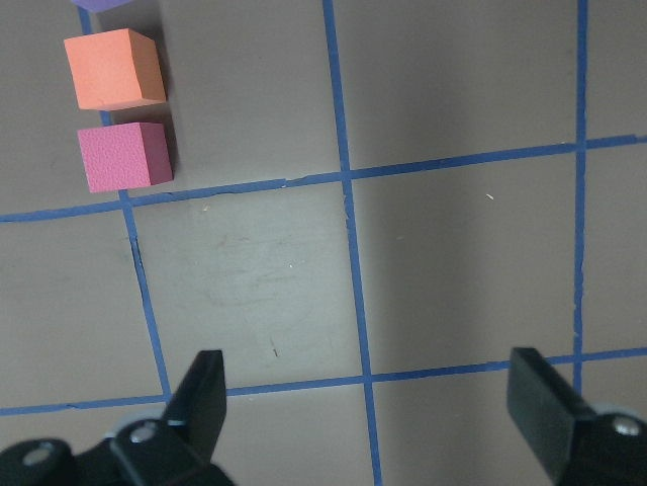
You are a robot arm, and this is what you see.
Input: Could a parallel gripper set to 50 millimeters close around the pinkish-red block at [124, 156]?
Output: no
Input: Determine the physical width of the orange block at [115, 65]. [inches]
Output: 3.1 inches
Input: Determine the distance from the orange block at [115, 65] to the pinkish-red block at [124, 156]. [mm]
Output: 80 millimeters
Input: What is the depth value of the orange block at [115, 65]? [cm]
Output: 42.2 centimeters
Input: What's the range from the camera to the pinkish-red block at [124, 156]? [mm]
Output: 441 millimeters
